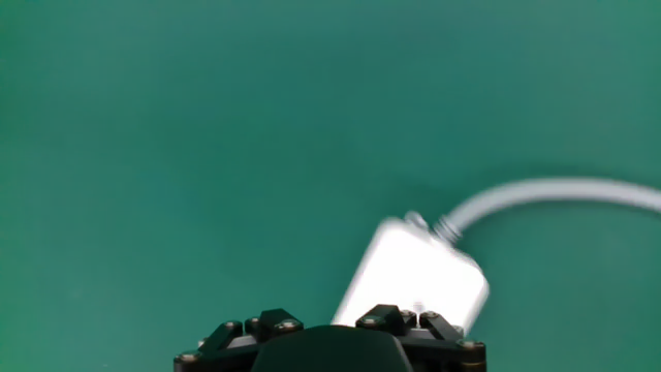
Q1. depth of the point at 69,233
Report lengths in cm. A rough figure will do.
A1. Roughly 37 cm from the viewpoint.

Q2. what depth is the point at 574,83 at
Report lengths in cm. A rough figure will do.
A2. 30 cm, roughly.

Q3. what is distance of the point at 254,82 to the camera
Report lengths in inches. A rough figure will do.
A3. 13 in or so.

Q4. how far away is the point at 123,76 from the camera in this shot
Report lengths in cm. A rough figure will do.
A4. That's 35 cm.

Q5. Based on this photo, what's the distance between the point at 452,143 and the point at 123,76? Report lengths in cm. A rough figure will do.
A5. Approximately 25 cm.

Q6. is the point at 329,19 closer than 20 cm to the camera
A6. no

